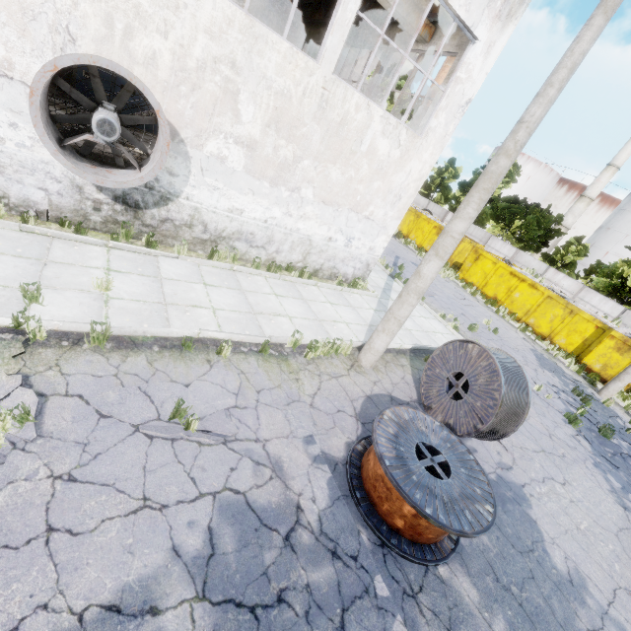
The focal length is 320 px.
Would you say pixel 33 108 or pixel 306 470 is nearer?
pixel 306 470

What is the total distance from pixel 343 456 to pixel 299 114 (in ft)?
25.9

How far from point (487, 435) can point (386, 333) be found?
288 cm

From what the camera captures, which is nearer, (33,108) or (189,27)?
(33,108)

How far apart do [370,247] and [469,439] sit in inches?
281

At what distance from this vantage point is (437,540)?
4.58 metres

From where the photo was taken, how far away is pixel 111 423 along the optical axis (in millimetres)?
4078

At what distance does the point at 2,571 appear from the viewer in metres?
2.68

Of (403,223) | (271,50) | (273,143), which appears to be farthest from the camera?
(403,223)

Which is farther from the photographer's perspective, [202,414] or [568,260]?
[568,260]

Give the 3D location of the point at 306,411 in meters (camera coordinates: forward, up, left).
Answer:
(5.77, -1.76, 0.17)

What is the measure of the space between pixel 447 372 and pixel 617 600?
452cm

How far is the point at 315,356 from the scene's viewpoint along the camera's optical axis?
7.28 metres

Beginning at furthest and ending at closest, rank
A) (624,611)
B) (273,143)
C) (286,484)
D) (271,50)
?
(273,143) → (271,50) → (624,611) → (286,484)

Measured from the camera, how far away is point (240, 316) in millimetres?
7301

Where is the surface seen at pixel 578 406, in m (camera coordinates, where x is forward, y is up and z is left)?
(12.23, -3.54, -10.19)

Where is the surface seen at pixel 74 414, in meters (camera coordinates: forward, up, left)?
(3.97, -1.25, 3.03)

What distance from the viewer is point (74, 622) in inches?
103

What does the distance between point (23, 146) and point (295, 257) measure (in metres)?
6.82

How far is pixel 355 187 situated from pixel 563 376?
13257 mm

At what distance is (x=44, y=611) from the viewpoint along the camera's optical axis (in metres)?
2.61

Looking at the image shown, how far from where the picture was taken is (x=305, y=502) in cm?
435

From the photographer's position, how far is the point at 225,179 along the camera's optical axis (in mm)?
8109
